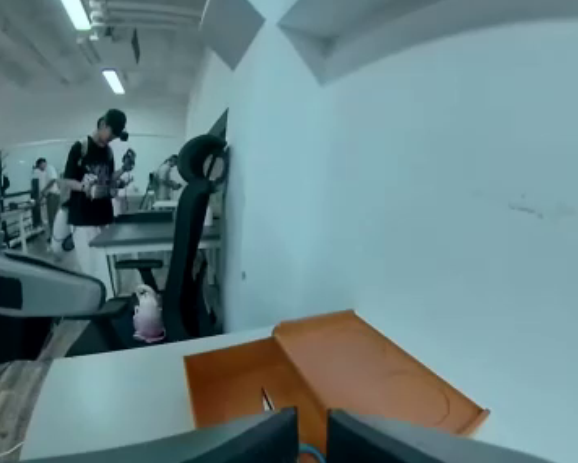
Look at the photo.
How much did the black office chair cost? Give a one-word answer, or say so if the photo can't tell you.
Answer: Unknown
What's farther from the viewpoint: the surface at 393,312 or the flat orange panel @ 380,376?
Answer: The surface at 393,312.
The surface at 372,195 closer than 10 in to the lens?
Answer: No.
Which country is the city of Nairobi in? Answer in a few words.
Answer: Kenya
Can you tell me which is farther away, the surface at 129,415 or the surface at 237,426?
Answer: The surface at 129,415.
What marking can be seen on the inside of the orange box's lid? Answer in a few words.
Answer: A faint curved line
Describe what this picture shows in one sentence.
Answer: An open orange box sits on a white table against a white wall, with the gripper at the bottom edge and office chairs and people in the room behind.
